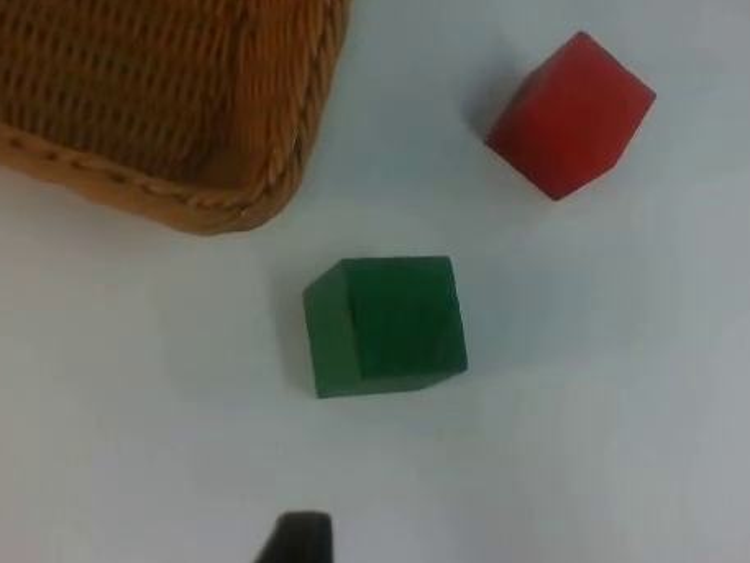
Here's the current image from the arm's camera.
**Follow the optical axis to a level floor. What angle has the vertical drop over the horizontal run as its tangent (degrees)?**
61

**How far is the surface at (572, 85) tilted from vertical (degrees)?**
88

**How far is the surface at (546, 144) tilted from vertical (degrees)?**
3

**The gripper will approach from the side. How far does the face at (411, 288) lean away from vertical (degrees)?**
90

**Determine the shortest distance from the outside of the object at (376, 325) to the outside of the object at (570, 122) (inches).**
4

